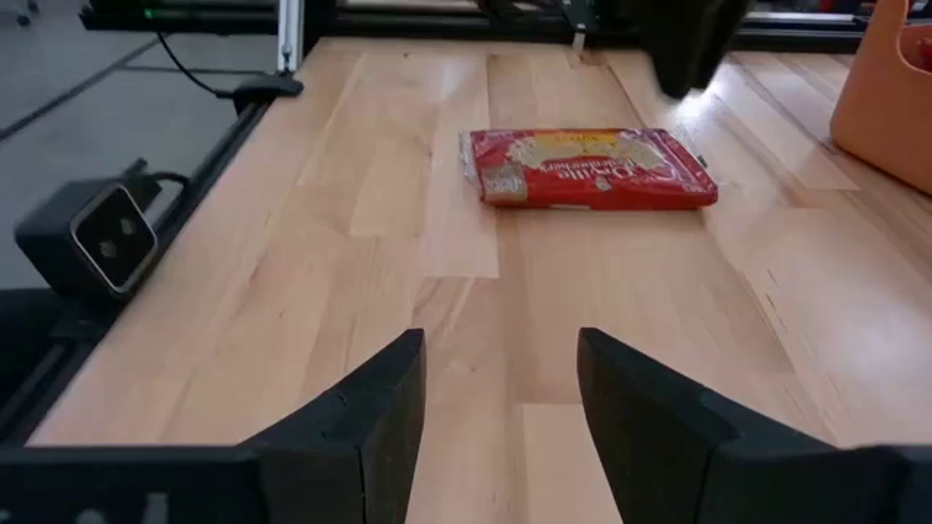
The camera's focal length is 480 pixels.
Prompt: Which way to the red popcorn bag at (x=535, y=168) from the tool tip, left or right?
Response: Right

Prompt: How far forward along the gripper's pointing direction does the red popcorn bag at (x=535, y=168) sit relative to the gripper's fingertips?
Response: 228 mm

